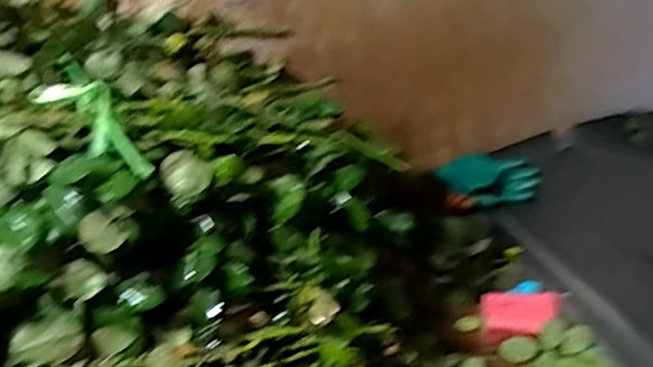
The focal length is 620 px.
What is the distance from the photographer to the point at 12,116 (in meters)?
0.680

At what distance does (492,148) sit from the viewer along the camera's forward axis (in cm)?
129.7

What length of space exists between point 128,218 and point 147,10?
0.427 metres

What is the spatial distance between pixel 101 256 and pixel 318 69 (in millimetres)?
573

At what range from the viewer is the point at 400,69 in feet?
3.759

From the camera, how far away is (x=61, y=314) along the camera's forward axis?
623 millimetres

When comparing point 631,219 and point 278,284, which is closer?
point 278,284

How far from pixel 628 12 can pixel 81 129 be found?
111.6 centimetres

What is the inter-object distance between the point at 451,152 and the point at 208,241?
693 millimetres

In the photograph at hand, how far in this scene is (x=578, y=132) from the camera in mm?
1310

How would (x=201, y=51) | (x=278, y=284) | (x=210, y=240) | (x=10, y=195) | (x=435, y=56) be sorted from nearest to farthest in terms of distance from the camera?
(x=10, y=195), (x=210, y=240), (x=278, y=284), (x=201, y=51), (x=435, y=56)

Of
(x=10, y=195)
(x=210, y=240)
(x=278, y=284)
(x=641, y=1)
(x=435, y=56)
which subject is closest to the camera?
(x=10, y=195)

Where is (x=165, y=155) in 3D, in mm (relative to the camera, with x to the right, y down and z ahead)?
(-182, -32, 688)

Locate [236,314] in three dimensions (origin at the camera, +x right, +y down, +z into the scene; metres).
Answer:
(-0.107, 0.154, 0.714)

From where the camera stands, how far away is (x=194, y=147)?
2.290 ft

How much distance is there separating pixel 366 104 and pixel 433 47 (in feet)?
0.518

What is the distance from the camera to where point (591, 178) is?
1.246m

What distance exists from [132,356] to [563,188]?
898mm

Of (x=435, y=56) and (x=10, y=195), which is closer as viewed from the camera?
(x=10, y=195)

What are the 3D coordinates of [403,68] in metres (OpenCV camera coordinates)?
(0.139, -0.209, 1.146)

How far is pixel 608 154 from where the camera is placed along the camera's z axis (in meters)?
1.283

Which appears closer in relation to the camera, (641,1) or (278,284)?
(278,284)

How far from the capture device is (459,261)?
1.116 metres
